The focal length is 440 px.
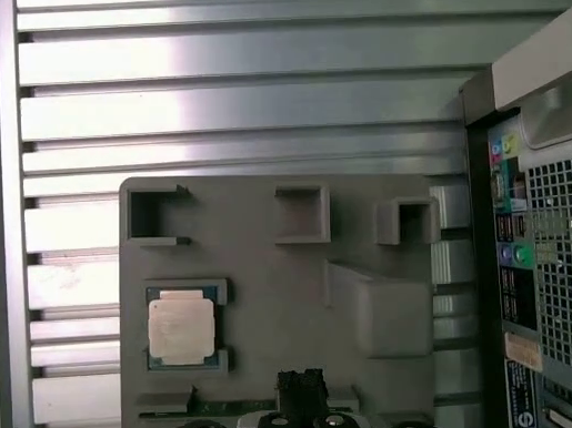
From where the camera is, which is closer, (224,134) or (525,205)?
(525,205)

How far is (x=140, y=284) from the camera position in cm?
30.0

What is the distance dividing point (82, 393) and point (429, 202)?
26.8 cm

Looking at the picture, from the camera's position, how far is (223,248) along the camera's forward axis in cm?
30.5

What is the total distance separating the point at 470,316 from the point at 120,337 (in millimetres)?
248

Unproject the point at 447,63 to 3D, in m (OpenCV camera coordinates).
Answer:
(0.118, -0.111, 0.327)

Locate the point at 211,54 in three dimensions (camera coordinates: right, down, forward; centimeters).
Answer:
(-5.4, -11.5, 31.7)

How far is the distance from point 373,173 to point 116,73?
19.8 centimetres

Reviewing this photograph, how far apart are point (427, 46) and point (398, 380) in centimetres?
24.3

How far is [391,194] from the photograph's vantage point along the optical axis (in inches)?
12.44

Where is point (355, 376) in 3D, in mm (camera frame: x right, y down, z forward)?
(49, 114, 308)

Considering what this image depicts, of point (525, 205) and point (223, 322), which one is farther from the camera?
point (223, 322)

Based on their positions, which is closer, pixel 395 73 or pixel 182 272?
pixel 182 272

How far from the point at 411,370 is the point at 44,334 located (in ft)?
0.851

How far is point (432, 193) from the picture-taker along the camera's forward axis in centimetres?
32.4

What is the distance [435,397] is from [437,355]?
1.19 inches

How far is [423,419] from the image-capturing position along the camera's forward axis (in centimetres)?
31.0

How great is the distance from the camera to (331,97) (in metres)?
0.321

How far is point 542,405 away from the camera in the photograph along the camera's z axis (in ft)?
0.972

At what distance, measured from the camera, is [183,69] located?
31.5cm

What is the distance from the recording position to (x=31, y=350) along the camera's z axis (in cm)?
30.0
